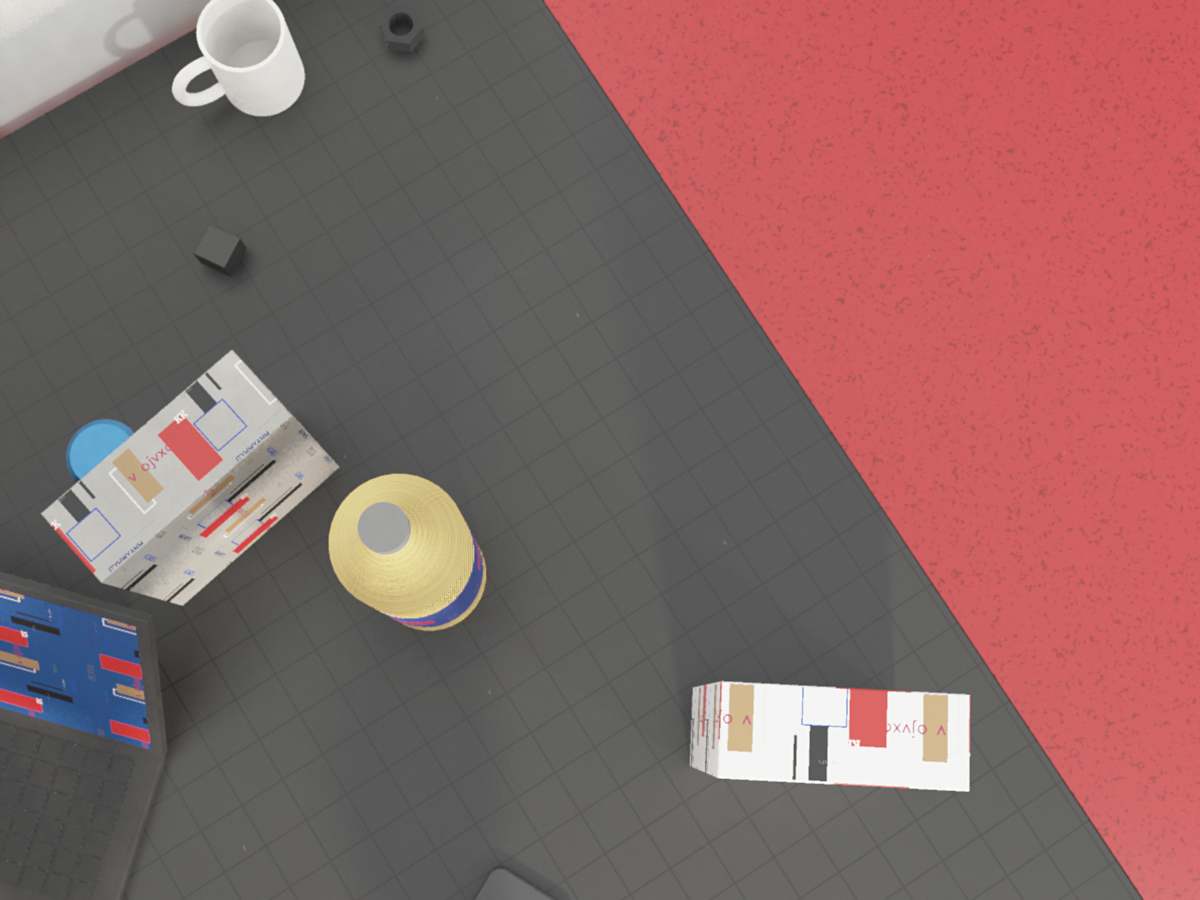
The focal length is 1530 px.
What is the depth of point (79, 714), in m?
1.14
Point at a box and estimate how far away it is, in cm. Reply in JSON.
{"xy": [191, 487], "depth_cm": 100.1}
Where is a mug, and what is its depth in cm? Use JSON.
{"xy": [245, 46], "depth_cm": 127.5}
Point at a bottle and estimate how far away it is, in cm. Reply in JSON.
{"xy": [407, 552], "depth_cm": 92.6}
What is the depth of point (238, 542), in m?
1.17
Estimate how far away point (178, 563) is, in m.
1.09
